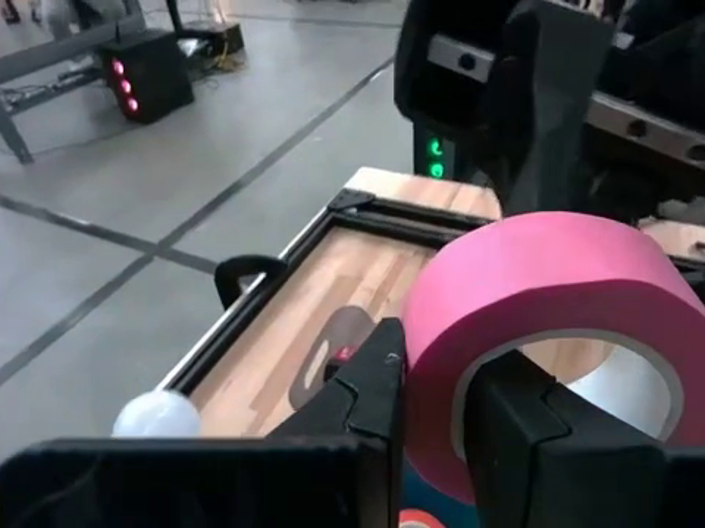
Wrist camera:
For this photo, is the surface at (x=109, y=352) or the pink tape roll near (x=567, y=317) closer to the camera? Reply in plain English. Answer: The pink tape roll near (x=567, y=317) is closer.
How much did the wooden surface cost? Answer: I can't tell what the wooden surface cost from a photo.
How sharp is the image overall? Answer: Somewhat soft and blurry
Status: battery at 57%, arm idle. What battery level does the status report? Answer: The battery level is 57%.
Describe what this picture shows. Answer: A black gripper holds a roll of pink tape above a wooden surface with a black frame, with a grey floor and other equipment behind it.
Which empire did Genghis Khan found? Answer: The Mongol Empire
